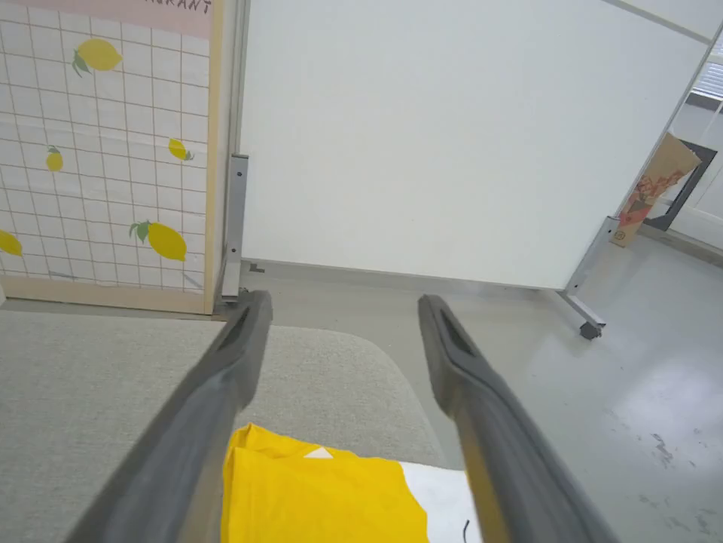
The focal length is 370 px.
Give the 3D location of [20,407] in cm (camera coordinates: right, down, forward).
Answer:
(-26.0, 10.5, 25.8)

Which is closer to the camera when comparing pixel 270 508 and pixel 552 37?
pixel 270 508

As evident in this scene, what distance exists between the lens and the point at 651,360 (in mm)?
1275

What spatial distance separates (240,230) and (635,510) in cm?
107.3

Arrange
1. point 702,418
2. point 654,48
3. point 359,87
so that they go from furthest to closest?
point 702,418, point 654,48, point 359,87

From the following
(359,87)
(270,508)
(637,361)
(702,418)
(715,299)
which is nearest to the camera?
(270,508)

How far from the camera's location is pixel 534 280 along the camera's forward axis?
1.308m

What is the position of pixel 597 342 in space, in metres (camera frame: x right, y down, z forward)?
(0.787, 0.238, 1.298)

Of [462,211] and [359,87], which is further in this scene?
[462,211]

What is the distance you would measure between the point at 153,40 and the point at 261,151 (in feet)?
1.088

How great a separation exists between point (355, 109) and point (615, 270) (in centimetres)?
166.2

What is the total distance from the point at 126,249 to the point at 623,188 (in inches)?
54.22

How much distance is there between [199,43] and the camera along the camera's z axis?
0.617 m

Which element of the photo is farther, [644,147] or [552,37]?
[644,147]

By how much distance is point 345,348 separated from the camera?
443mm

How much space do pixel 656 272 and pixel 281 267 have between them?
1.953 meters

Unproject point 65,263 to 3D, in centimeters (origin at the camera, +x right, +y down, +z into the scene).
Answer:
(-66.2, -1.8, 77.4)

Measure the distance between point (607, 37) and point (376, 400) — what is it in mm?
1053

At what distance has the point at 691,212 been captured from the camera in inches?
95.75

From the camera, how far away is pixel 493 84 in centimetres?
92.3

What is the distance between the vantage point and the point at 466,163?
1.022 metres

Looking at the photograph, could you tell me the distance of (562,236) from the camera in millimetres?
1225

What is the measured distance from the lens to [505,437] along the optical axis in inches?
2.66
